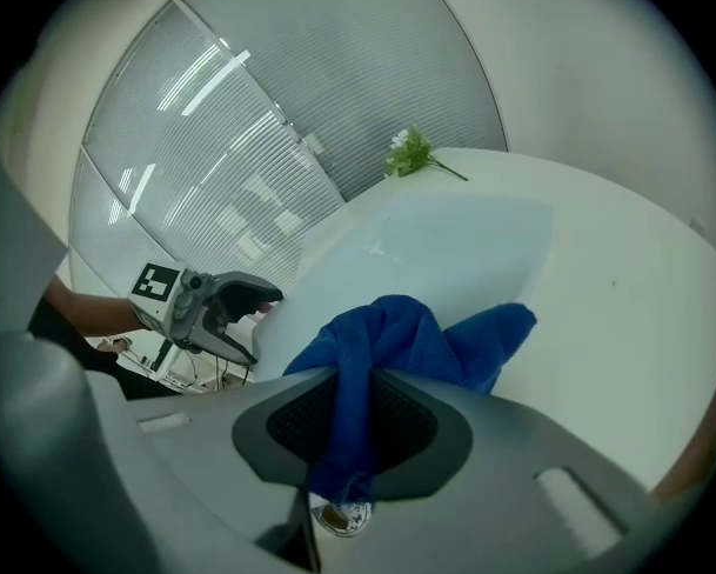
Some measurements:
Query: I want to know how far pixel (310, 192) is from the camera. Use millimeters. A rough figure will do.
Result: 797 millimetres
Query: Which is nearer to us in this shot, pixel (449, 244) or pixel (463, 178)?
Result: pixel (449, 244)
Query: Give the depth of pixel (220, 309) relative to the camera. Use millimeters. A rough figure will do.
Result: 225 millimetres
